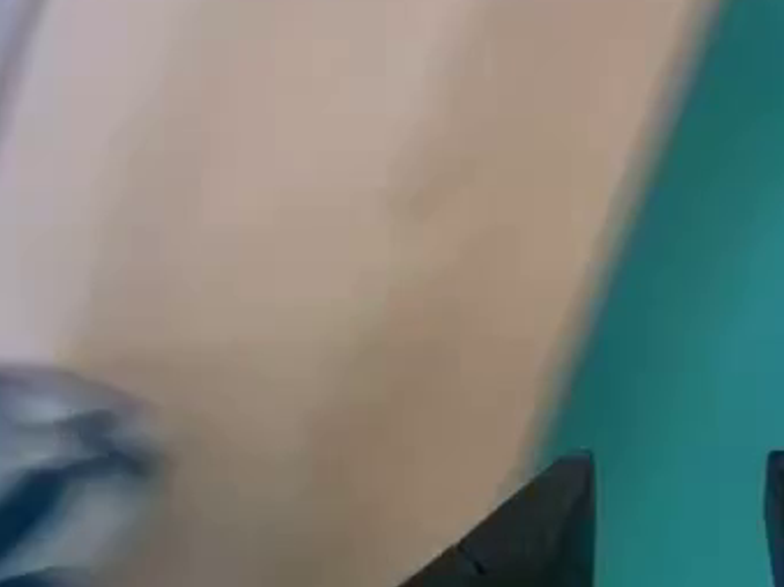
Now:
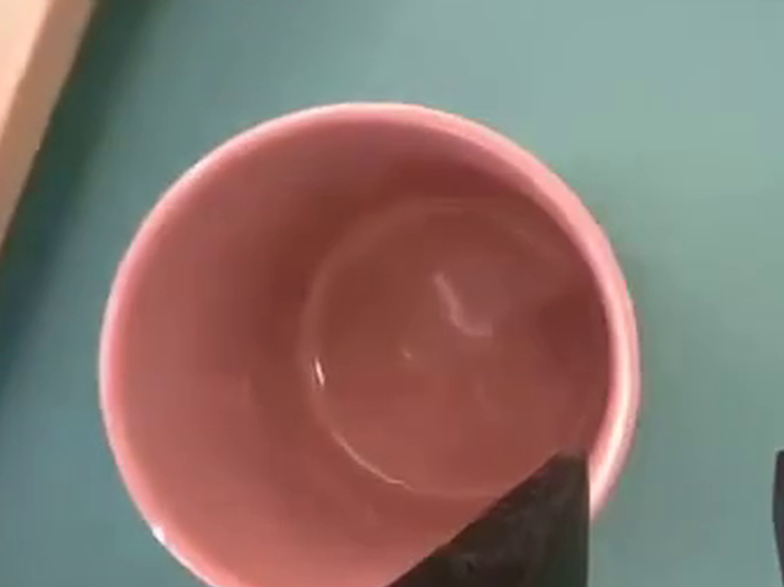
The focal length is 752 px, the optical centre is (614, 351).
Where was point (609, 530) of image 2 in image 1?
out of view
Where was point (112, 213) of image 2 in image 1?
hidden
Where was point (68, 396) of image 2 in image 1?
out of view
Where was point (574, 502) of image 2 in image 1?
on the gripper
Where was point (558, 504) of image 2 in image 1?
on the gripper
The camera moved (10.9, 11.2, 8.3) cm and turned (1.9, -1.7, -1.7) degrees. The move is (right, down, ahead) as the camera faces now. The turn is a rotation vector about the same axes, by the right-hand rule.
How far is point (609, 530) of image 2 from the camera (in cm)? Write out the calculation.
Same point in image 1: out of view, so can't triangulate
Estimated depth ≈ 22.6 cm
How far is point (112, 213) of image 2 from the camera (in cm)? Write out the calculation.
Same point in image 1: hidden, so can't triangulate
Estimated depth ≈ 21.5 cm
